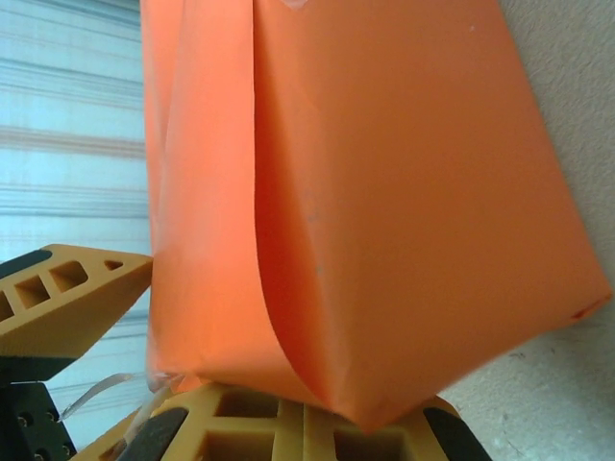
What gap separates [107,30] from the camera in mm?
632

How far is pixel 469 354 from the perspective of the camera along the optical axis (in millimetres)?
58

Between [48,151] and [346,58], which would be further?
[48,151]

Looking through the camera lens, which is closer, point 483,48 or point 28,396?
point 483,48

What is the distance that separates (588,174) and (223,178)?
0.256ft

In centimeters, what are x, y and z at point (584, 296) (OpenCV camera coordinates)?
(5.4, 1.3, 7.3)

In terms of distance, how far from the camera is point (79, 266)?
138 mm

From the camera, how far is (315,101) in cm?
5.7

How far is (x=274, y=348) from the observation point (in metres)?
0.053

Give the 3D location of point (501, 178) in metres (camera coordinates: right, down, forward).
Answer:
(0.037, -0.009, 0.070)

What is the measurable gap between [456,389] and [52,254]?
0.472 feet

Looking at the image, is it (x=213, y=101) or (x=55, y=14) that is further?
(x=55, y=14)

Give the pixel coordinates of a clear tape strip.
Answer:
(101, 386)

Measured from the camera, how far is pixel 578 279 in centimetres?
7.2

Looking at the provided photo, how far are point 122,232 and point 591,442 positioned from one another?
0.689m

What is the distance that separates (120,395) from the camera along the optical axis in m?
0.667

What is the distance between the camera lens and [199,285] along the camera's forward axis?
0.080 meters

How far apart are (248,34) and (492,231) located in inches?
2.08
